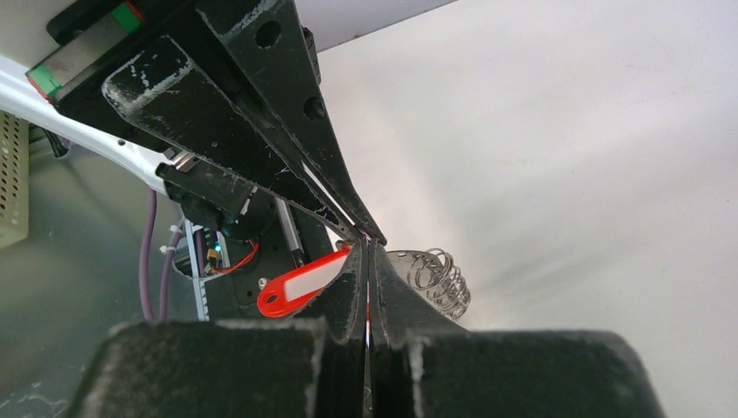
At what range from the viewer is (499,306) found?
38.0cm

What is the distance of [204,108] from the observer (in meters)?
0.098

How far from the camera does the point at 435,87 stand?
0.523 meters

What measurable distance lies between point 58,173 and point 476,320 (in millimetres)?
607

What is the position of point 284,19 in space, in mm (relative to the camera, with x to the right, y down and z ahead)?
(-22, -48, 94)

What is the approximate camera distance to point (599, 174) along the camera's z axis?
1.414 ft

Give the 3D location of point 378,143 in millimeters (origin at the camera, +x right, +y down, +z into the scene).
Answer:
(8, -87, 494)

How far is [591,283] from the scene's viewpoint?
378 mm

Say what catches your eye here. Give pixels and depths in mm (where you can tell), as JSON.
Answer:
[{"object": "keys", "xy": [438, 278]}, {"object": "red strap", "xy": [301, 285], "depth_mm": 155}]

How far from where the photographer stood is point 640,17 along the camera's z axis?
20.86 inches

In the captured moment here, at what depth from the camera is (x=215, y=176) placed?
1.096ft

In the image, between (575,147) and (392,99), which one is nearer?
(575,147)

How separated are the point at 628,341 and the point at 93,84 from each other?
0.432 m

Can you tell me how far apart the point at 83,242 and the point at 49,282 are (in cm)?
5.9

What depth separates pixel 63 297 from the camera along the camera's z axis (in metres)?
0.446

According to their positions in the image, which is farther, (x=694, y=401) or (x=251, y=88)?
(x=694, y=401)

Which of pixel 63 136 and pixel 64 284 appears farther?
pixel 64 284

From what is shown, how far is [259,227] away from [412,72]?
309mm
